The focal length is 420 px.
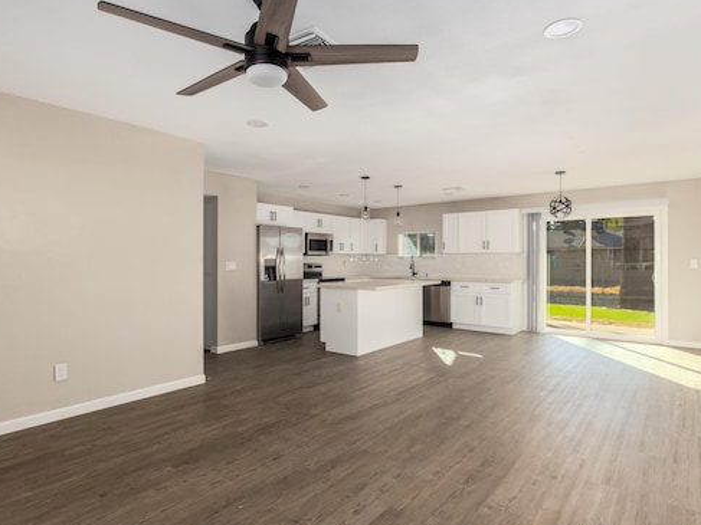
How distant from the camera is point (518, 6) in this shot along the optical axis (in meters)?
2.09

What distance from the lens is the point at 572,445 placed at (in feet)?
10.5

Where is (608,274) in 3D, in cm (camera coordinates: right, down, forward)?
(429, 19, 736)

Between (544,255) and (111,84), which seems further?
(544,255)

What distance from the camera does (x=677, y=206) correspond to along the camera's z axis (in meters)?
6.75

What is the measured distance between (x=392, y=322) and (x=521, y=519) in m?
4.34

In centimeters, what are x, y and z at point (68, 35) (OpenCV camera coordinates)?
(-161, -130, 227)

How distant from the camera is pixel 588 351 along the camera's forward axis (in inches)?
249

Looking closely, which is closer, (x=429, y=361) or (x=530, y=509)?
(x=530, y=509)

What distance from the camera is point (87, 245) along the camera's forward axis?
3.58 meters

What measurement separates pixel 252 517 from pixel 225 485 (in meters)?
0.38

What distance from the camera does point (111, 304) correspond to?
12.3 feet

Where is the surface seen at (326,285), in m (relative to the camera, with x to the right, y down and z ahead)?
(-0.38, 0.34, 6.17)

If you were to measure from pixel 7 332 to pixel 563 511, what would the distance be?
13.0ft

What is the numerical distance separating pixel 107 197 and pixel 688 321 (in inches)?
317

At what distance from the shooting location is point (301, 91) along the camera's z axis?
7.50 ft

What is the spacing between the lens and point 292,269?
277 inches

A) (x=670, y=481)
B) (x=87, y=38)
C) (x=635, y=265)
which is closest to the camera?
(x=87, y=38)

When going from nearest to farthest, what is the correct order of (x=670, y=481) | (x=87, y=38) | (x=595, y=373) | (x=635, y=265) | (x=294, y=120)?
(x=87, y=38), (x=670, y=481), (x=294, y=120), (x=595, y=373), (x=635, y=265)

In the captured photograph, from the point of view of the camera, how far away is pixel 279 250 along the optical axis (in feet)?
22.3

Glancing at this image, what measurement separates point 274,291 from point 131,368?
292cm

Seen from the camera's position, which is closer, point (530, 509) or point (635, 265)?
point (530, 509)

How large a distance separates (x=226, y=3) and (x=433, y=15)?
41.0 inches
